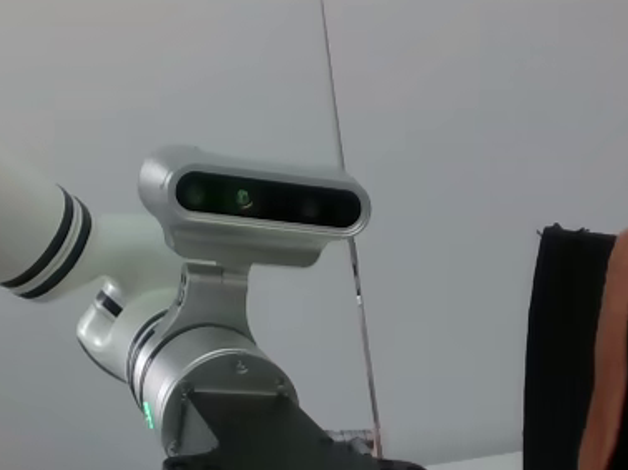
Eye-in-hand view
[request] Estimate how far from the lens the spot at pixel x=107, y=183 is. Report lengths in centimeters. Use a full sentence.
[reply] The spot at pixel x=107, y=183 has a depth from the camera of 77.6 cm.
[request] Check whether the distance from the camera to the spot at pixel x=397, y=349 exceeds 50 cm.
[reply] yes
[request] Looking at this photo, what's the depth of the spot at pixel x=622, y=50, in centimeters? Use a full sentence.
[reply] The spot at pixel x=622, y=50 is at a depth of 80.6 cm.
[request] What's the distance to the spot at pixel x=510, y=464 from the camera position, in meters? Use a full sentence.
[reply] The camera sees the spot at pixel x=510, y=464 at a depth of 0.765 m.
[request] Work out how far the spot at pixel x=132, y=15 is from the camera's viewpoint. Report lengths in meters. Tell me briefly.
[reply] The depth of the spot at pixel x=132, y=15 is 0.777 m.
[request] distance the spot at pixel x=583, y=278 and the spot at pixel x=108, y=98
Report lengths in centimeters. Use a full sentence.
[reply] The distance of the spot at pixel x=583, y=278 from the spot at pixel x=108, y=98 is about 50.7 cm.
